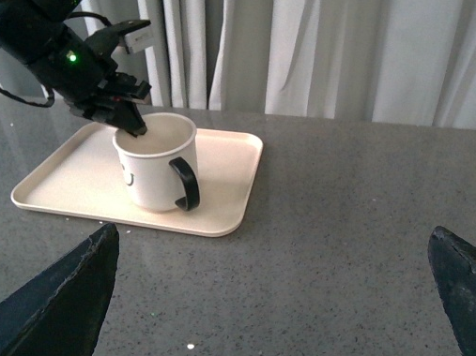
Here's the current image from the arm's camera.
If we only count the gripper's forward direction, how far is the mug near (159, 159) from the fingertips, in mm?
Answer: 259 millimeters.
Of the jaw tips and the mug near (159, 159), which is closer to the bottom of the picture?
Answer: The jaw tips.
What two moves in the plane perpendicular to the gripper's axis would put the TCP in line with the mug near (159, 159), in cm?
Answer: 9.7 centimeters to the left, then 13.3 centimeters down.
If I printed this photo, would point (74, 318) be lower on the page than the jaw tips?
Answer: Yes.
